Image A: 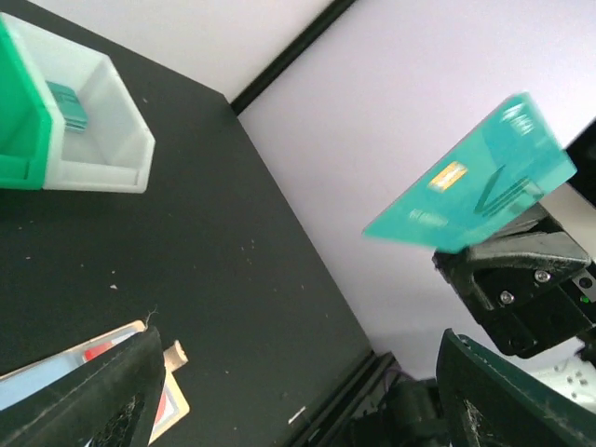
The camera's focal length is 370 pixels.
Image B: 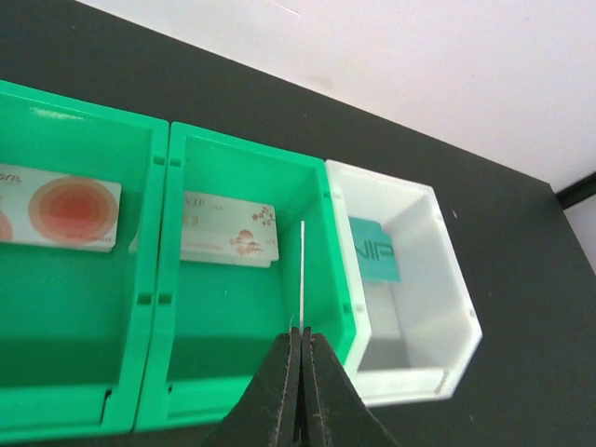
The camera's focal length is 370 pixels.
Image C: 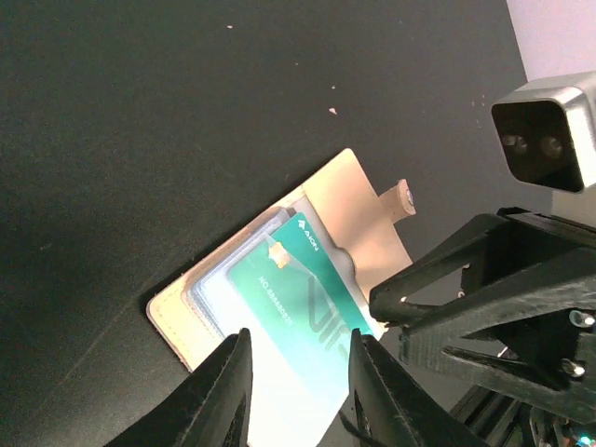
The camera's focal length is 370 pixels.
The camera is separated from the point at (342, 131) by 23.7 centimetres.
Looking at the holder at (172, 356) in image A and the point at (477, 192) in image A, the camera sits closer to the point at (477, 192) in image A.
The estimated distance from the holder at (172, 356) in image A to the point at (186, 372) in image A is 3.1 centimetres.
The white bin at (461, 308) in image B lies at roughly 29.3 centimetres from the camera.
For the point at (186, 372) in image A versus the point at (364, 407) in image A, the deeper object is the point at (364, 407) in image A.
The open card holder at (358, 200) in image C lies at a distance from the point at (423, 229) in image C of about 7.9 centimetres.
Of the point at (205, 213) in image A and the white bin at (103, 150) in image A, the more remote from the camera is the point at (205, 213) in image A.
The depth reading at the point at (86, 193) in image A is 41.3 centimetres.
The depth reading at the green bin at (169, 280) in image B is 19.0 centimetres.
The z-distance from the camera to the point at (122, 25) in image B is 38.1 centimetres.
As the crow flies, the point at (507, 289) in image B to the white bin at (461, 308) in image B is 20.6 centimetres.
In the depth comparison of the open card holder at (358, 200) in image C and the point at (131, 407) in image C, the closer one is the point at (131, 407) in image C.
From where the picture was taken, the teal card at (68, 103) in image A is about 44.3 centimetres away.
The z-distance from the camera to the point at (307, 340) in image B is 8.5 centimetres.
